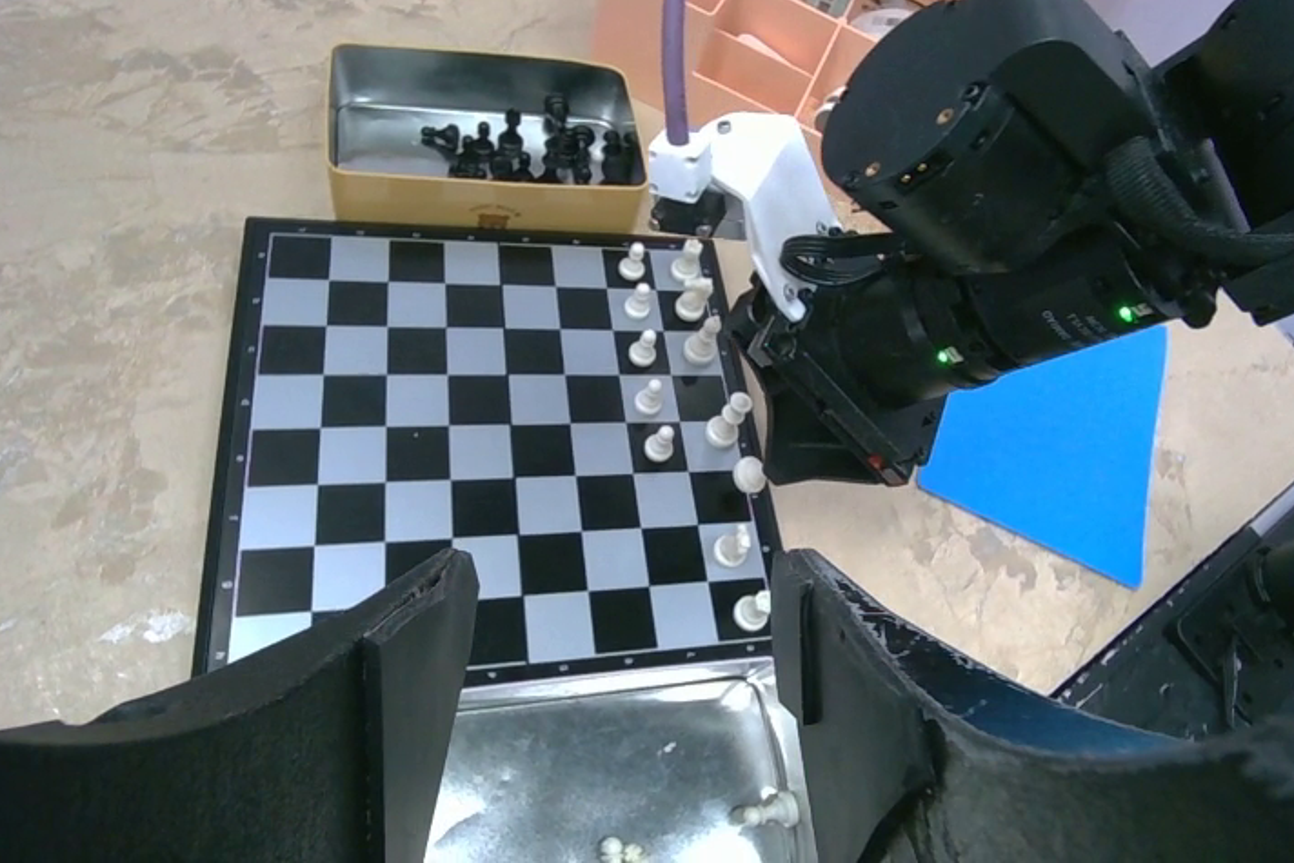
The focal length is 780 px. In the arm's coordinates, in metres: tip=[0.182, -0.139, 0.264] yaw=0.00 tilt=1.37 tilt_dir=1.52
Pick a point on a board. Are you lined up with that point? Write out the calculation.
Board: pixel (435, 427)
Spot straight below the gripper: (532, 759)
Offset right in the picture ≈ -0.066 m
Offset up in the picture ≈ 0.157 m
Picture right, in the arm's axes = (cos(yaw), sin(yaw)) = (cos(0.00), sin(0.00)) = (1.000, 0.000)
Picture up, in the arm's axes = (-sin(yaw), cos(yaw)) = (0.000, 1.000)
Move = offset right * picture right + offset up * picture up = -0.066 * (1.000, 0.000) + 0.157 * (0.000, 1.000) = (-0.066, 0.157) m
Goal = tip + move = (0.182, -0.139) + (-0.066, 0.157) = (0.116, 0.018) m
Length of the move = sqrt((-0.066)^2 + 0.157^2) = 0.170 m
Lined up (within 0.02 m)? 0.170 >= 0.02, so no
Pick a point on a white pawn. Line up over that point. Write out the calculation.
White pawn: pixel (644, 349)
Spot straight below the gripper: (532, 759)
Offset right in the picture ≈ 0.043 m
Offset up in the picture ≈ 0.222 m
Picture right, in the arm's axes = (cos(yaw), sin(yaw)) = (cos(0.00), sin(0.00)) = (1.000, 0.000)
Picture up, in the arm's axes = (-sin(yaw), cos(yaw)) = (0.000, 1.000)
Move = offset right * picture right + offset up * picture up = 0.043 * (1.000, 0.000) + 0.222 * (0.000, 1.000) = (0.043, 0.222) m
Goal = tip + move = (0.182, -0.139) + (0.043, 0.222) = (0.225, 0.083) m
Length of the move = sqrt(0.043^2 + 0.222^2) = 0.226 m
Lined up before moving (within 0.02 m)? 0.226 >= 0.02, so no
